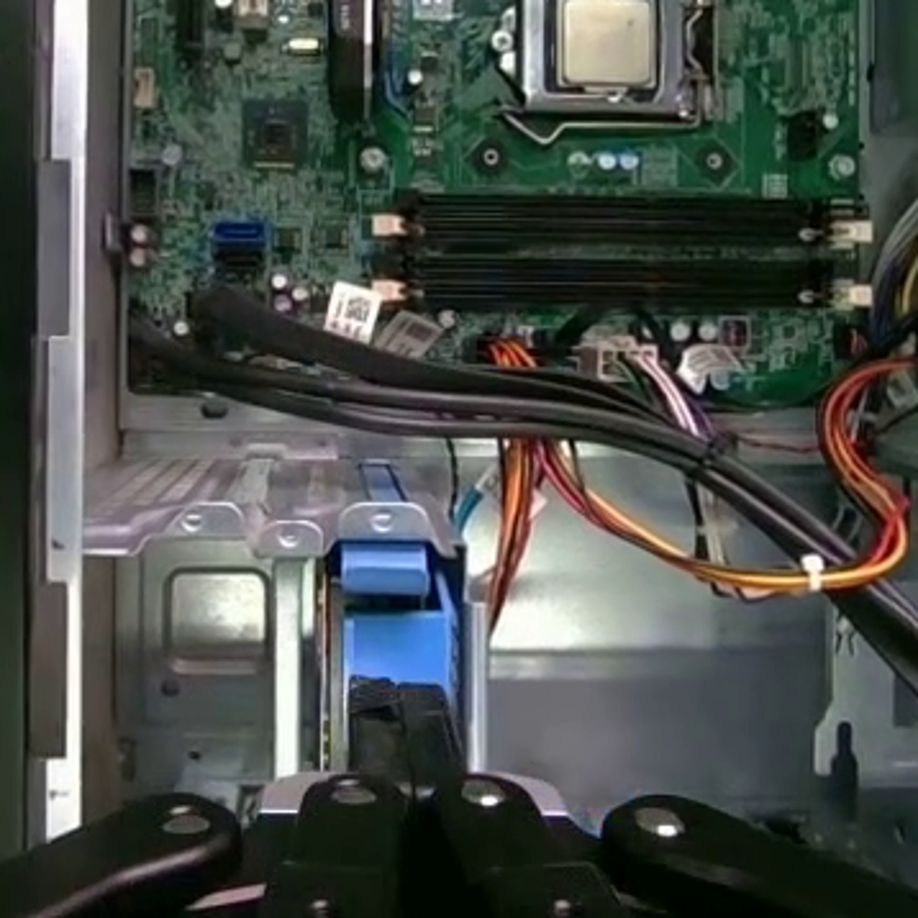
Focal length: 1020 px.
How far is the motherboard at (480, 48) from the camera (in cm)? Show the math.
Actual size ≈ 24.5 cm
Opposite edges: (132, 48), (857, 48)
Size in the image = 857 - 132 = 725 px
Distance = focal length × actual size / size in the image = 1020 × 24.5 / 725 = 34.5 cm
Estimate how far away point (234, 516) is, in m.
0.193
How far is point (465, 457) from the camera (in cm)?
34.0
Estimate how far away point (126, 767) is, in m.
0.343
